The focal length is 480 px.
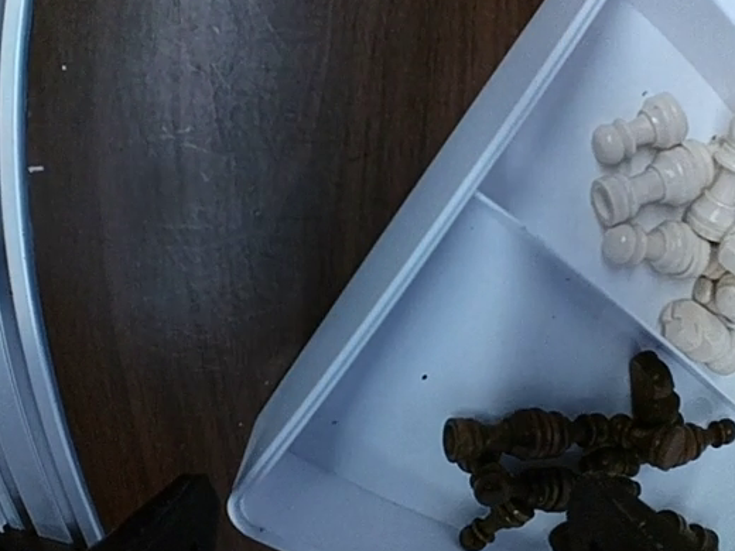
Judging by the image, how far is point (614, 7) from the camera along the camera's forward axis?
11.3 centimetres

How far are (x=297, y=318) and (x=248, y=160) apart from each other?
0.157 feet

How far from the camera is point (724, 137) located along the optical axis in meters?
0.123

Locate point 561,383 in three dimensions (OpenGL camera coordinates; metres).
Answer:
(0.063, -0.036, -0.146)

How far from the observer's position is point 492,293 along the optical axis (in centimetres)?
13.7

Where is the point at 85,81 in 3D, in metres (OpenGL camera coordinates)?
(-0.086, 0.057, -0.119)

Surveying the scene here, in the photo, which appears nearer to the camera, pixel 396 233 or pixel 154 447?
pixel 396 233

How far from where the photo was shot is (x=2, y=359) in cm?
14.3

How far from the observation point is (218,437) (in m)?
0.152

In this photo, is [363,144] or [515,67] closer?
[515,67]

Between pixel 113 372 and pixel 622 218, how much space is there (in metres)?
0.168

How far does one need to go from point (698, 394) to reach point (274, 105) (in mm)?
176

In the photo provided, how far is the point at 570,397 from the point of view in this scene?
147mm

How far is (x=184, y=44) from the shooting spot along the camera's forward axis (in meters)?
0.118

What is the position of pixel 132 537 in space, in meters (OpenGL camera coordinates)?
(-0.041, -0.046, -0.068)

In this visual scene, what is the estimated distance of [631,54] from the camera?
117 millimetres

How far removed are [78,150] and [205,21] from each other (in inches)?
2.16

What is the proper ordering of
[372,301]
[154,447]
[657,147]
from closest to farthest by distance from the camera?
1. [372,301]
2. [657,147]
3. [154,447]

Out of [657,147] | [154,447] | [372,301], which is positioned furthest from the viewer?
[154,447]

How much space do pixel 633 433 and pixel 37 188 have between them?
0.685 ft

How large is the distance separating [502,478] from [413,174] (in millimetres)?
93

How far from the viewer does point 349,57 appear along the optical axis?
12.0cm

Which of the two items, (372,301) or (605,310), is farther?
(605,310)
